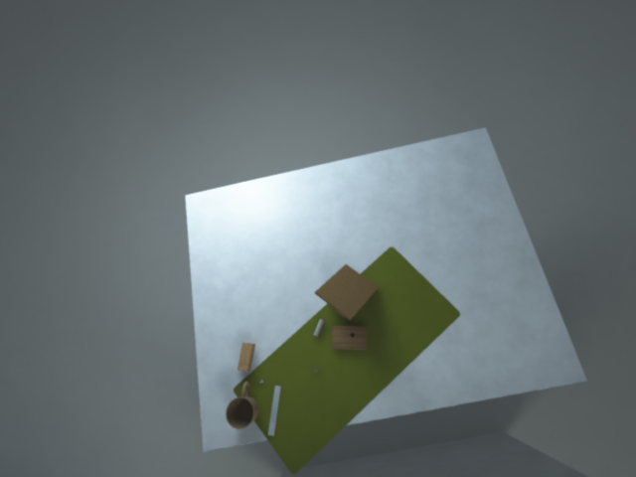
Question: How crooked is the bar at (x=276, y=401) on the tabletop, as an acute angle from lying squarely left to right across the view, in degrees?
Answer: 83

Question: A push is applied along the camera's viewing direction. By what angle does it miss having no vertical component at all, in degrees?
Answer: 70

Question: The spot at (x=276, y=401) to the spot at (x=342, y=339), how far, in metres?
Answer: 0.257

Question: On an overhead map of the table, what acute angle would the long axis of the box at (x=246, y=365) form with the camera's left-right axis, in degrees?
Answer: 82

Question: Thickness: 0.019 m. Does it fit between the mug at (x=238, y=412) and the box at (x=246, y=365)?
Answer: yep

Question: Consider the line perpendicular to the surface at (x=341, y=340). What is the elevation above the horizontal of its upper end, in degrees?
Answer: 90

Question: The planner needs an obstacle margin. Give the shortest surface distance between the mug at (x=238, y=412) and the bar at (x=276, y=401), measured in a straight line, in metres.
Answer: 0.036

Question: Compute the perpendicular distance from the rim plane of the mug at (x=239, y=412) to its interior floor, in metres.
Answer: 0.069

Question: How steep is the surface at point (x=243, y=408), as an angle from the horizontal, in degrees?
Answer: 1

